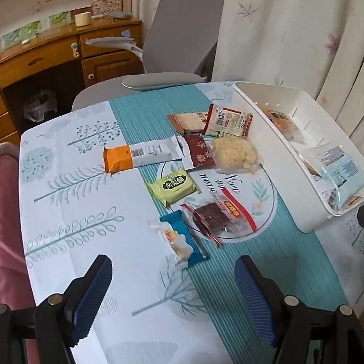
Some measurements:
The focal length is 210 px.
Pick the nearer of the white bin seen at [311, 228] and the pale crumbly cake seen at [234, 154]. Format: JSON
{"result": "white bin"}

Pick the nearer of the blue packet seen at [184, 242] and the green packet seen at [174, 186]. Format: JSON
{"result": "blue packet"}

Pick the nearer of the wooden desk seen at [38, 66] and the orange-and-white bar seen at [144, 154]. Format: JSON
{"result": "orange-and-white bar"}

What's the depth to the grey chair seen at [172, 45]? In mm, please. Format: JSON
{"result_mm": 625}

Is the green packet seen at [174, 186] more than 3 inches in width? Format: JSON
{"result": false}

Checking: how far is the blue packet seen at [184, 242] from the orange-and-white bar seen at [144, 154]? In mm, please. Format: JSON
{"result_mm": 157}

